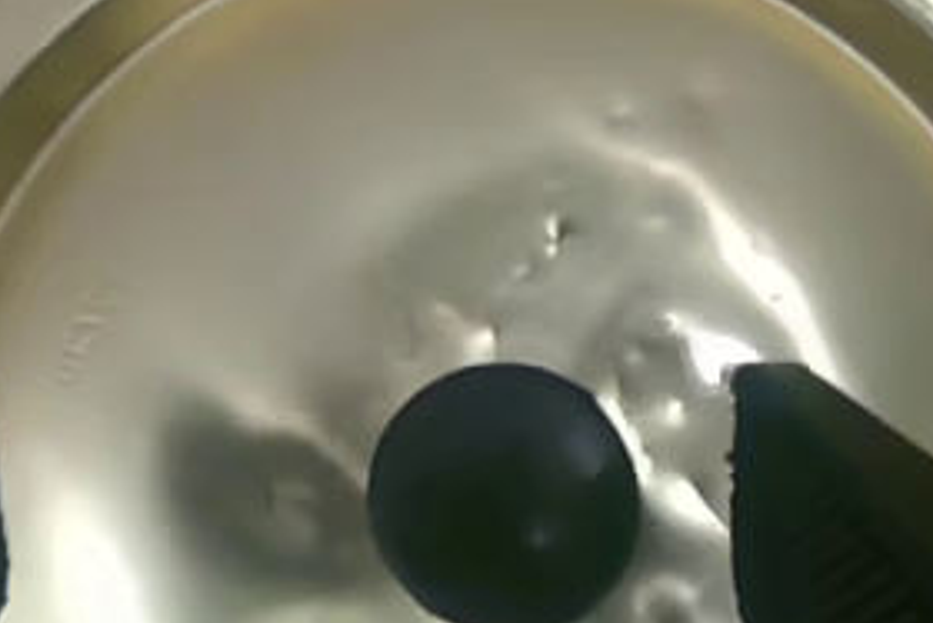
width (the knob)	1.0 inches
the knob depth from viewpoint	4.6 inches
